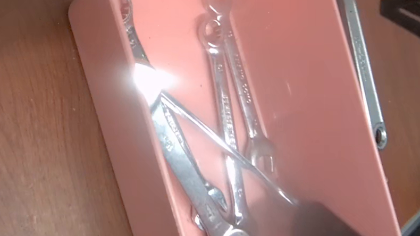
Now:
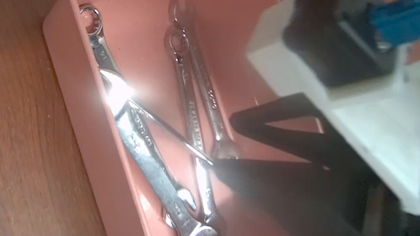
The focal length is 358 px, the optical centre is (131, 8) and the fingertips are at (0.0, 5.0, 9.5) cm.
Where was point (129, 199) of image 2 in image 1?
[163, 199]
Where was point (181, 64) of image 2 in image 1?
[214, 55]
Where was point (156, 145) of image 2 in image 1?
[187, 142]
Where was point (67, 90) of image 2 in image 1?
[94, 80]
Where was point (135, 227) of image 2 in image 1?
[168, 228]
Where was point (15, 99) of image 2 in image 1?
[38, 90]
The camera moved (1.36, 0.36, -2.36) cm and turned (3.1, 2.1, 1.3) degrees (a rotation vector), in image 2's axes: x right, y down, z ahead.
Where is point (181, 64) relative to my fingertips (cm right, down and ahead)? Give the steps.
In image 1: (214, 55)
Lens distortion: small
With the camera's turn undone = (214, 55) rotated by (-3.1, -2.1, -1.3) degrees = (202, 73)
Parallax in x = 202 − 181 = 21 px
Pixels from centre = 202 − 131 = 71 px
Depth = (focal length × move right − pixels from centre × move ahead) ÷ parallax = (358 × 1.36 − 71 × (-2.36)) ÷ 21 = (486.88 − (-167.56)) ÷ 21 = 654.44 ÷ 21 = 31.2 cm
Right of the camera ≈ 4.3 cm
Down from the camera ≈ 4.6 cm
From the fingertips = (right, down, depth) − fingertips = (4.3, 4.6, 31.2) − (0.0, 5.0, 9.5) = (4.3, -0.4, 21.7) cm
If I closed now, would that point be between the fingertips? no
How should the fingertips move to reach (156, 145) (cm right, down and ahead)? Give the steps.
In image 1: (187, 142)
Lens distortion: small
With the camera's turn undone = (187, 142) rotated by (-3.1, -2.1, -1.3) degrees = (178, 163)
Parallax in x = 178 − 156 = 22 px
Pixels from centre = 178 − 131 = 47 px
Depth = (focal length × move right − pixels from centre × move ahead) ÷ parallax = (358 × 1.36 − 47 × (-2.36)) ÷ 22 = (486.88 − (-110.92)) ÷ 22 = 597.8 ÷ 22 = 27.2 cm
Right of the camera ≈ 1.9 cm
Down from the camera ≈ 9.7 cm
From the fingertips = (right, down, depth) − fingertips = (1.9, 9.7, 27.2) − (0.0, 5.0, 9.5) = (1.9, 4.7, 17.7) cm
If I closed now, would that point be between the fingertips? no
